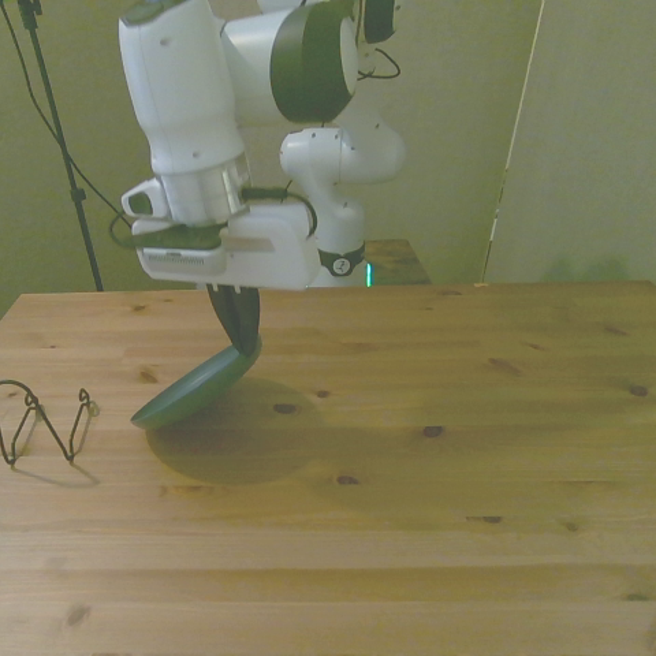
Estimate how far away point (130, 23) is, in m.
0.41
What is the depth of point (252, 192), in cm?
47.8
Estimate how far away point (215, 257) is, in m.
0.52
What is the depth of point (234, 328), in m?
0.58
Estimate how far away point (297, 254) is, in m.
0.48
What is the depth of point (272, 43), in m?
0.45
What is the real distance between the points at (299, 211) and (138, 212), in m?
0.16
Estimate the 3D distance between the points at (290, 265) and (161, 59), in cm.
19.8
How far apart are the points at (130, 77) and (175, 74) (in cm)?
4.2
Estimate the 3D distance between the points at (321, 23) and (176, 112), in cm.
14.2
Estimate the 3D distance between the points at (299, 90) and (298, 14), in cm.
6.2
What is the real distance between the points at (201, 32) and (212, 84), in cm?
3.7
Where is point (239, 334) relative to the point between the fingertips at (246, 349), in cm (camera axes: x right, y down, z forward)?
-0.7, -1.8, -2.5
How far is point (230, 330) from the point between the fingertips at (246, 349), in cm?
3.6
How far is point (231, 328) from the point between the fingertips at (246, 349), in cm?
3.7
